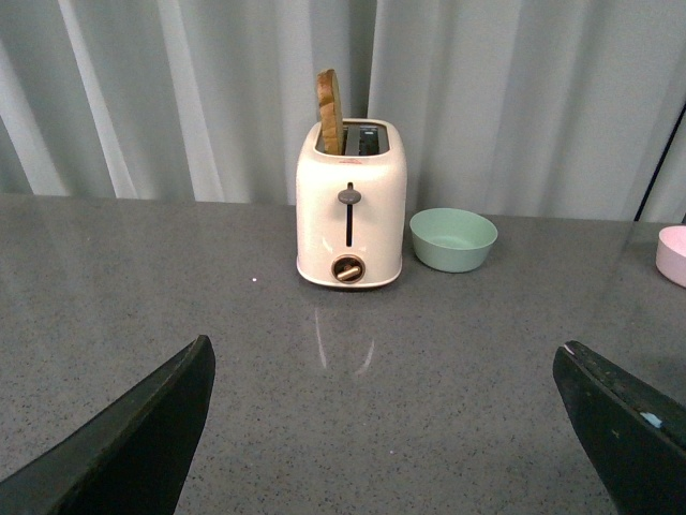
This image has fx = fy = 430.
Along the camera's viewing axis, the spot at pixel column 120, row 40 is 64.5 centimetres out.
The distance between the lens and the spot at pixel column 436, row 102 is 66.4 centimetres.
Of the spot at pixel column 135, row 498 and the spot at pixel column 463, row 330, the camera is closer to the spot at pixel column 135, row 498.
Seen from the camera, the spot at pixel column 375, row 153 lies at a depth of 52.3 centimetres.
